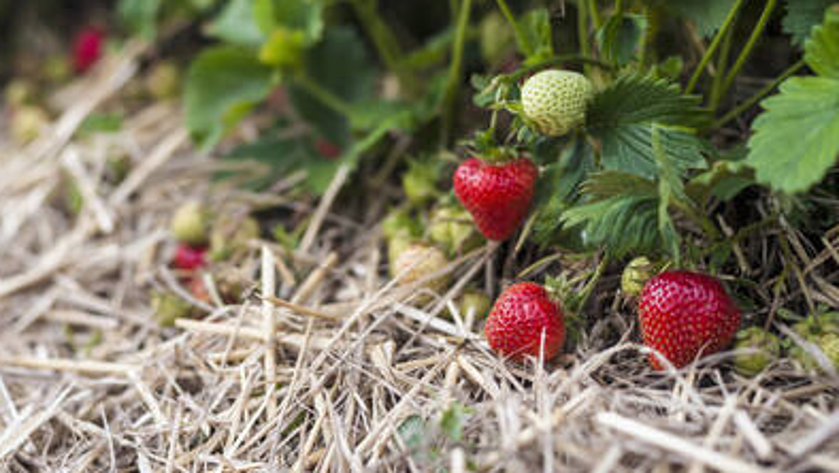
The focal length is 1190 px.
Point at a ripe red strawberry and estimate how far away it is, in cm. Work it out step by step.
Location: (686, 316)
Endpoints: (639, 316), (739, 318)
Size in the image = √((739 - 639)² + (318 - 316)²) = 100 px
True size ≈ 3.4 cm
Distance from the camera = focal length × true size / size in the image = 1190 × 3.4 / 100 = 40.5 cm
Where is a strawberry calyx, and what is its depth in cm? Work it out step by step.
Location: (492, 148)
Endpoints: (467, 141), (520, 158)
Size in the image = √((520 - 467)² + (158 - 141)²) = 56 px
True size ≈ 2.1 cm
Distance from the camera = focal length × true size / size in the image = 1190 × 2.1 / 56 = 44.6 cm
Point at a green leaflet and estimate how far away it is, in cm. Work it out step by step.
Location: (799, 133)
Endpoints: (769, 184), (829, 79)
Size in the image = √((829 - 769)² + (184 - 79)²) = 121 px
True size ≈ 3.8 cm
Distance from the camera = focal length × true size / size in the image = 1190 × 3.8 / 121 = 37.4 cm
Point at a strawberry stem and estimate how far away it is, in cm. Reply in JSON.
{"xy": [752, 39], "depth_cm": 43.3}
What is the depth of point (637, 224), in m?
0.411
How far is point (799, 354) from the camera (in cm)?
39.8
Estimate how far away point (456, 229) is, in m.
0.487
